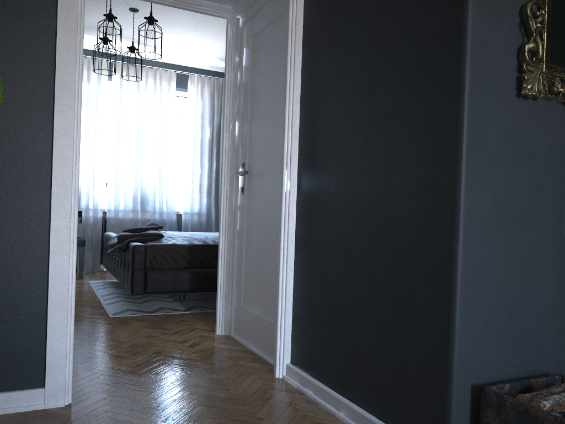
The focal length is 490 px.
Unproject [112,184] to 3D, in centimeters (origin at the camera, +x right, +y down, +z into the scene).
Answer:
(-225, -47, 647)

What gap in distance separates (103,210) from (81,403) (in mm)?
4727

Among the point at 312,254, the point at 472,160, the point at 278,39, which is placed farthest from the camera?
the point at 278,39

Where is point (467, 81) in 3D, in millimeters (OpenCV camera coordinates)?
(575, -431, 1524)

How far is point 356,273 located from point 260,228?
1.09 meters

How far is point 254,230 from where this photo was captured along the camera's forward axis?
3.07 m

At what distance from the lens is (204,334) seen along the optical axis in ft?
11.0

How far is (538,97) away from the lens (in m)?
1.64

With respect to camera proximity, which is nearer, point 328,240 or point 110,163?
point 328,240

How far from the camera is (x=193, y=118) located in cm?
694

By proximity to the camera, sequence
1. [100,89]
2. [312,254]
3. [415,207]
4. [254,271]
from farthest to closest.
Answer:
[100,89] → [254,271] → [312,254] → [415,207]

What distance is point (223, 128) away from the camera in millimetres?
3362

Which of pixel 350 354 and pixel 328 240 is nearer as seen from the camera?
pixel 350 354

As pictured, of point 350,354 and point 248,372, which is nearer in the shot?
point 350,354

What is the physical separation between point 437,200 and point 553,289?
0.56 metres

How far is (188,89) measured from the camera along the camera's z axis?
6907mm

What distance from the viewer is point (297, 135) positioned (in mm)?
2507

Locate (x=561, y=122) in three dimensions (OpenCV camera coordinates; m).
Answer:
(0.99, -0.34, 1.73)

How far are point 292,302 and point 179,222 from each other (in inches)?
191

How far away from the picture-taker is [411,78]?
1.75m

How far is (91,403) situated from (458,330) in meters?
1.54

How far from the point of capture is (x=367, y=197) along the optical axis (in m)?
1.96

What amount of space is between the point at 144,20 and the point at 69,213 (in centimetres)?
424
